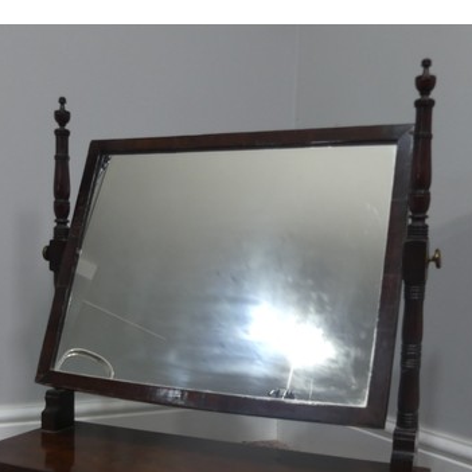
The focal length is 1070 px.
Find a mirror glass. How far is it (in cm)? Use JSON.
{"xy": [233, 274], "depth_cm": 121.1}
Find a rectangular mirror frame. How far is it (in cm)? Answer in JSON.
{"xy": [233, 400], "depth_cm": 115.9}
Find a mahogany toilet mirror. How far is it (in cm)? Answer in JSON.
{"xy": [234, 342], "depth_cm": 118.9}
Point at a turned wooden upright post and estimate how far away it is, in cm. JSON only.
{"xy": [414, 281], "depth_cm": 110.0}
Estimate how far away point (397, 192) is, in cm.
114.2
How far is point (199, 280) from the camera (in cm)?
122.5
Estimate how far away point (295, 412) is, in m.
1.13
